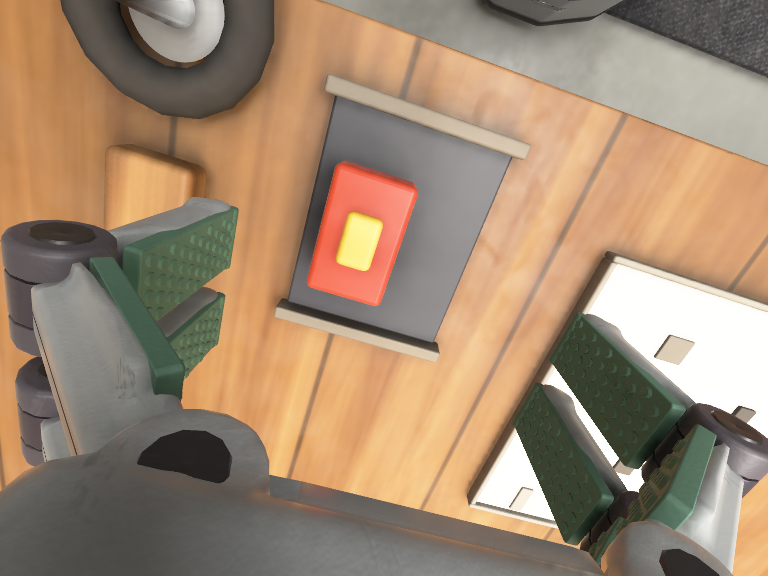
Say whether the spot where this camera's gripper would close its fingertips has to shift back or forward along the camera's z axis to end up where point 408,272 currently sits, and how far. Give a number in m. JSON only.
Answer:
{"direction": "forward", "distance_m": 0.146}

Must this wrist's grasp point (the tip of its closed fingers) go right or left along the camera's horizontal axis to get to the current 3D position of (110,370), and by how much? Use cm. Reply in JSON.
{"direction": "left", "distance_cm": 3.8}

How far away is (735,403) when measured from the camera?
313 mm

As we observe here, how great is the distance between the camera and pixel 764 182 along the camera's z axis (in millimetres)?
254

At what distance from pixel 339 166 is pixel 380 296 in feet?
0.272

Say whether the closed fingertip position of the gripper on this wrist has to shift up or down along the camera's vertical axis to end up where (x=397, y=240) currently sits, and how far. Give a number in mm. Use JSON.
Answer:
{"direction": "up", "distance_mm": 42}

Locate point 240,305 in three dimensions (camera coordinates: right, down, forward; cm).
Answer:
(-11.5, 1.4, 30.0)

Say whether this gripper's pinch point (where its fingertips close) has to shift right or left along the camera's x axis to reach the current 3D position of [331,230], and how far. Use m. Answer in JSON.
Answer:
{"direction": "left", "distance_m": 0.034}

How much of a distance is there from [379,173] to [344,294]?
0.255 feet

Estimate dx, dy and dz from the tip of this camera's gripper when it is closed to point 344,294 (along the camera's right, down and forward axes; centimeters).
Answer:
(-2.8, -0.9, 11.1)

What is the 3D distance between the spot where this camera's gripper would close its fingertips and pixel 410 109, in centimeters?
15.6

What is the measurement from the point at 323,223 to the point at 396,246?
0.046m

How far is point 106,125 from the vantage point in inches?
9.84

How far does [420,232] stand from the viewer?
26.3cm

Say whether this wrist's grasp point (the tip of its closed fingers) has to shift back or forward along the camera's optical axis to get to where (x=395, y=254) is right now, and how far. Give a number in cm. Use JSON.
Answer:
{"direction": "forward", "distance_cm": 10.1}

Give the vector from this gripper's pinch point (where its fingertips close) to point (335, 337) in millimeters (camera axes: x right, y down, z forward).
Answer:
(-43, 28, 181)

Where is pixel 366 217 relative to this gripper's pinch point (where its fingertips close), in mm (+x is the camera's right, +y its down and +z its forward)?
(-13, -54, 88)

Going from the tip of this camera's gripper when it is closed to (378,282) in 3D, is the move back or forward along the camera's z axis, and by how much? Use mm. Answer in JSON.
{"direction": "forward", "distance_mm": 107}

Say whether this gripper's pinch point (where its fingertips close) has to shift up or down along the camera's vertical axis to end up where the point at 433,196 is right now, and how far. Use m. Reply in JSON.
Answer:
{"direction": "up", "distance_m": 0.075}

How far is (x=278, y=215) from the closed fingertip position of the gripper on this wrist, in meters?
0.176
